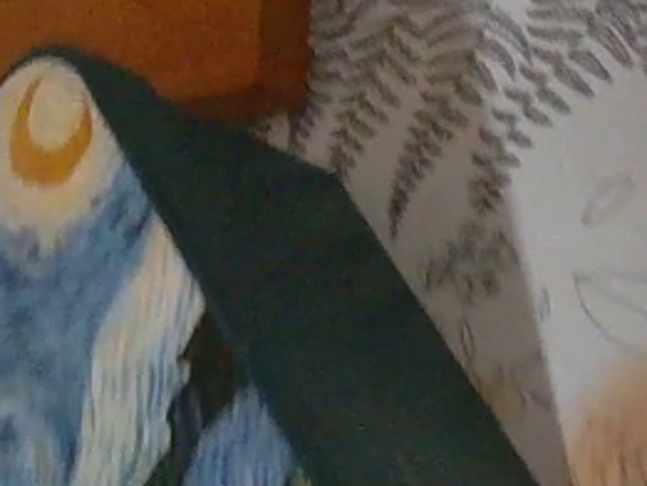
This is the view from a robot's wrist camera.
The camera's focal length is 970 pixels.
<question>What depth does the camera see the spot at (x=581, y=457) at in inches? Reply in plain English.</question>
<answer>7.3 inches or so.</answer>
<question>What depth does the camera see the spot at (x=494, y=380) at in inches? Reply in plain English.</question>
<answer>It's roughly 7.9 inches from the lens.</answer>
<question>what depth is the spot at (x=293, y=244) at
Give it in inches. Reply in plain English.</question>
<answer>Roughly 7.3 inches from the viewpoint.</answer>
